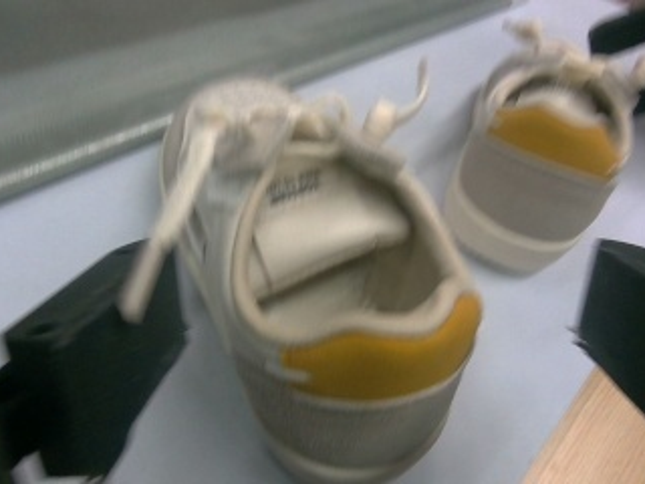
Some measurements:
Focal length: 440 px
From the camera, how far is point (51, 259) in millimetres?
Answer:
I'd estimate 162 mm.
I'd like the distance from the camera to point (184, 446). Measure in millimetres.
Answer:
That's 130 mm.
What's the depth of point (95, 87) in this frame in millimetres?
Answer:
Roughly 216 mm.
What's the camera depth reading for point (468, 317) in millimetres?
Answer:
It's roughly 98 mm from the lens.
